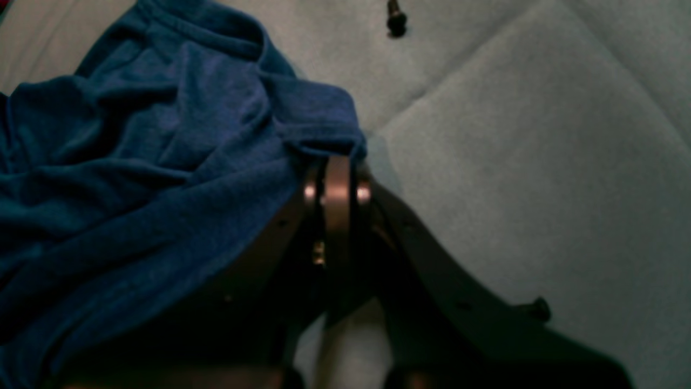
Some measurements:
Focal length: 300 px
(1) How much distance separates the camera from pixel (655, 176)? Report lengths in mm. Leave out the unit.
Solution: 106
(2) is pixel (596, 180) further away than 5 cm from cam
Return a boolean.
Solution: true
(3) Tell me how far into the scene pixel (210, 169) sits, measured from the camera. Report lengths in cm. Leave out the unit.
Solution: 13.2
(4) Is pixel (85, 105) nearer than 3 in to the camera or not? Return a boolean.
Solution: false
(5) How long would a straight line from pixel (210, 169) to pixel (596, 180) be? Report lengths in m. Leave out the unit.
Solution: 0.157
